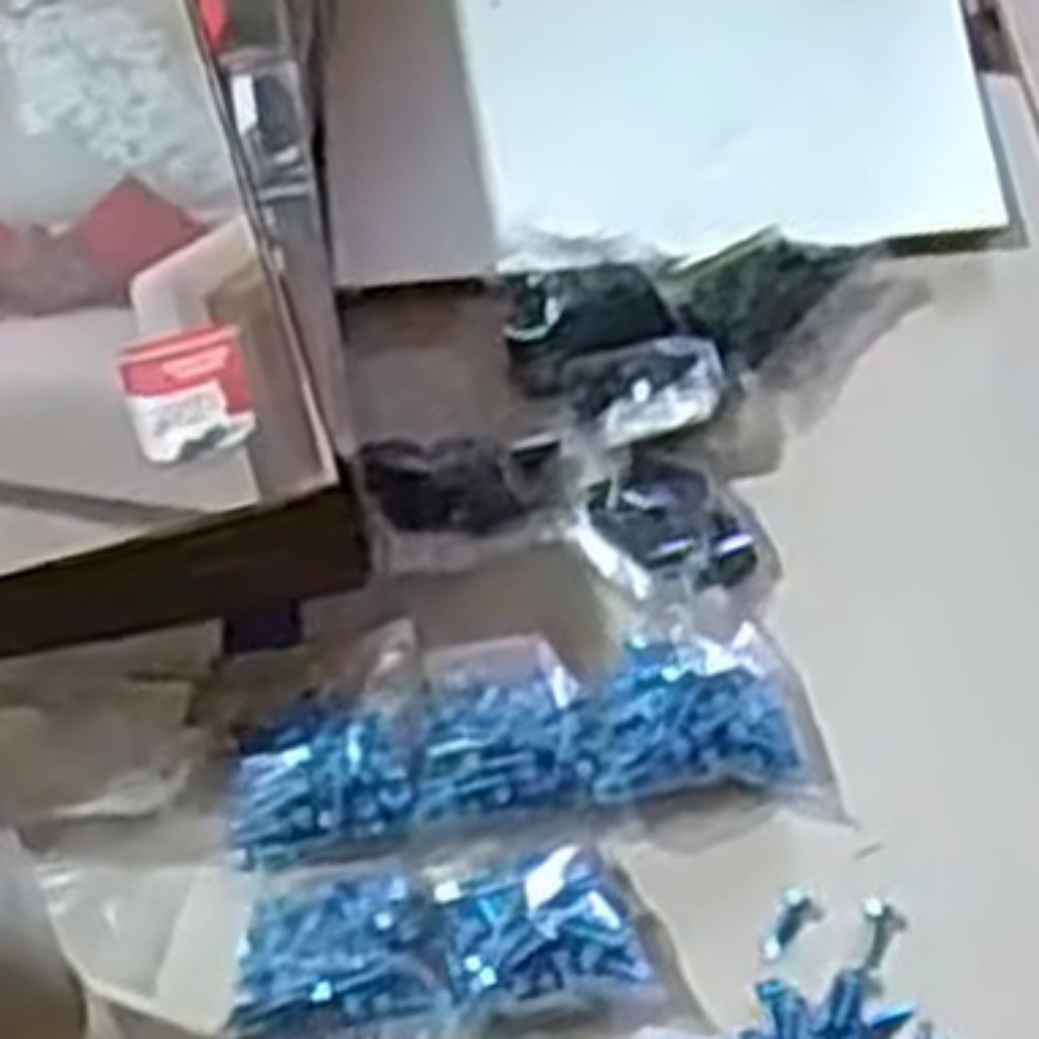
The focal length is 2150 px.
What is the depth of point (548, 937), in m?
0.662
